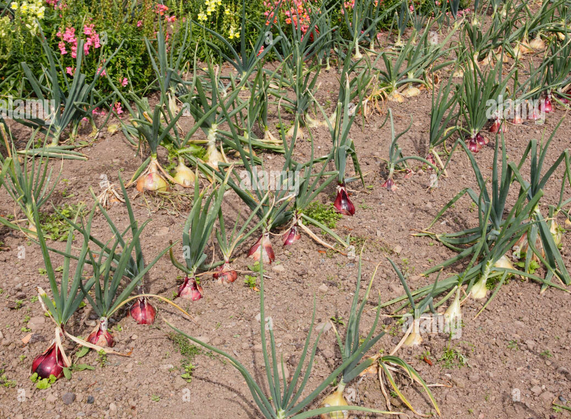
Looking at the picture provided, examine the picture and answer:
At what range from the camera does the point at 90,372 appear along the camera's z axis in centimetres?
233

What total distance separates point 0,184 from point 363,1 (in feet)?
10.0

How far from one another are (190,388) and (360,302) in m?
0.86

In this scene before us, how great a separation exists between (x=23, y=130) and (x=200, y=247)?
209 cm

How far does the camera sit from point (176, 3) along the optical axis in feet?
15.7

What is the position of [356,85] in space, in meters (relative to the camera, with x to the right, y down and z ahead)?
(0.46, -0.82, 4.01)

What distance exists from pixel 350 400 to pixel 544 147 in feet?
4.38

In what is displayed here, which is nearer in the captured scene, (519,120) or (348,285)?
(348,285)

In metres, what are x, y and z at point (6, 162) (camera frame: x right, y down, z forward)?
(-1.24, -0.21, 2.68)

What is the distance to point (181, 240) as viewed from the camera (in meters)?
2.98

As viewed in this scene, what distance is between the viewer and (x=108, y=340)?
240cm

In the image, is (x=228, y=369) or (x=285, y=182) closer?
(x=228, y=369)

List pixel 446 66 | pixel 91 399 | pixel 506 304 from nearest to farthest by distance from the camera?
pixel 91 399 < pixel 506 304 < pixel 446 66

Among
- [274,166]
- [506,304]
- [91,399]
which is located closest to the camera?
[91,399]

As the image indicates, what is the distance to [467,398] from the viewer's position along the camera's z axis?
2287 mm

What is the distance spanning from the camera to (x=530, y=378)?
2348 millimetres

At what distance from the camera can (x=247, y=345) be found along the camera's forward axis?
8.10 feet

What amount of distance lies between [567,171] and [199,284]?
172cm

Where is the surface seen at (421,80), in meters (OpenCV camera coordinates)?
(0.97, -0.93, 4.39)

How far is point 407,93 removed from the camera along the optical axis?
177 inches

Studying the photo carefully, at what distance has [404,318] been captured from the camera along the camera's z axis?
2584 mm

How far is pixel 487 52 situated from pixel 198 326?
3.31 meters

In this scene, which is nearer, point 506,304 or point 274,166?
point 506,304
